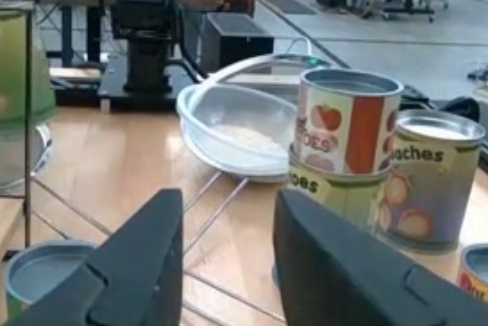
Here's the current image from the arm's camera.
Suppose the yellow-green can at (351, 194) gets flicked horizontally so it crosses the whole picture before leaving. Does it go left or right?
Left.

In a top-to-bottom list of what's in the photo, would the labelled tomato can at (347, 97) be placed ahead of the yellow-green can at (351, 194)?
Yes.

